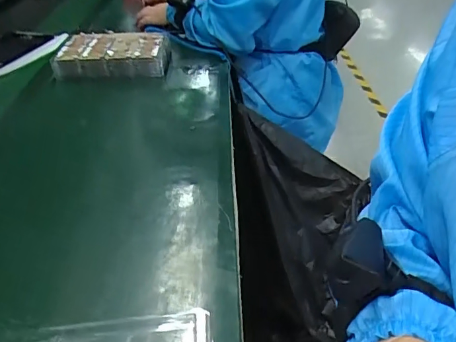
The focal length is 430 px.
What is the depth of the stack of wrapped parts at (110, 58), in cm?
92.9
